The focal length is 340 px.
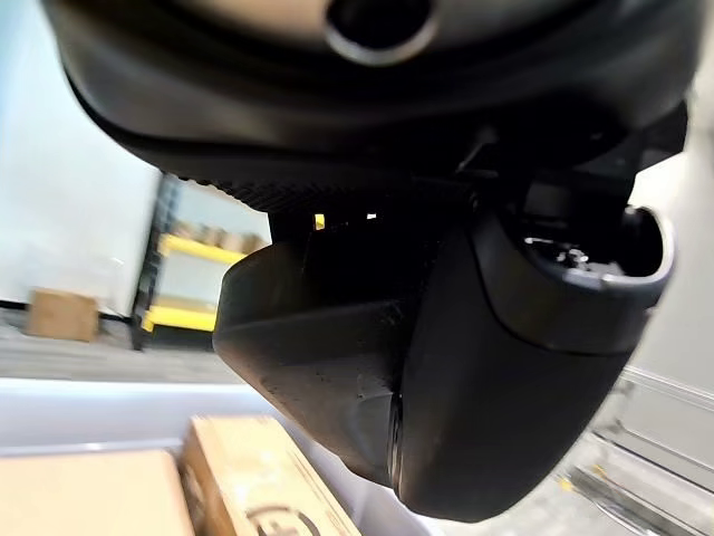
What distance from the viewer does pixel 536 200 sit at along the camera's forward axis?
65mm

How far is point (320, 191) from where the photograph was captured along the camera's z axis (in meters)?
0.075

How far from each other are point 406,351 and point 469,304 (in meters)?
0.028

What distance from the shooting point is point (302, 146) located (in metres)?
0.061

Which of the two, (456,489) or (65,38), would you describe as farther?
(456,489)

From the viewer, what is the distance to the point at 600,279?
6.0 centimetres

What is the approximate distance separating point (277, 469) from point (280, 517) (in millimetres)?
73

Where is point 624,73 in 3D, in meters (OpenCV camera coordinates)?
(0.037, -0.031, 0.048)

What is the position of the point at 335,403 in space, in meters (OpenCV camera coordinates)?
(-0.011, 0.037, 0.105)

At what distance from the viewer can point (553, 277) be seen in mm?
61

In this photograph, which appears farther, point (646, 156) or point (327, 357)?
point (327, 357)

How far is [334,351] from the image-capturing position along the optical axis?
9.5 centimetres

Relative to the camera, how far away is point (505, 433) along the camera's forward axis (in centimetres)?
8.0

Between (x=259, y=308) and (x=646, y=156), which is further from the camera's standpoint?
(x=259, y=308)

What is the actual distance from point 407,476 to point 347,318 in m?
0.047

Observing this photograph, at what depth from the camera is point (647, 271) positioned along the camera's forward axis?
0.062 meters

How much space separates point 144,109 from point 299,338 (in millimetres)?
60

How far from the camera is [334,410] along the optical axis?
4.22 inches

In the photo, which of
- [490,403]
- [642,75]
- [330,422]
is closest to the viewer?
[642,75]

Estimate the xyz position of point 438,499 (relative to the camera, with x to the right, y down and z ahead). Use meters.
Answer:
(0.019, 0.058, 0.093)

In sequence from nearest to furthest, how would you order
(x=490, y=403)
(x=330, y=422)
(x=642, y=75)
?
(x=642, y=75) < (x=490, y=403) < (x=330, y=422)

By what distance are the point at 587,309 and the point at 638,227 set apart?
0.019 metres
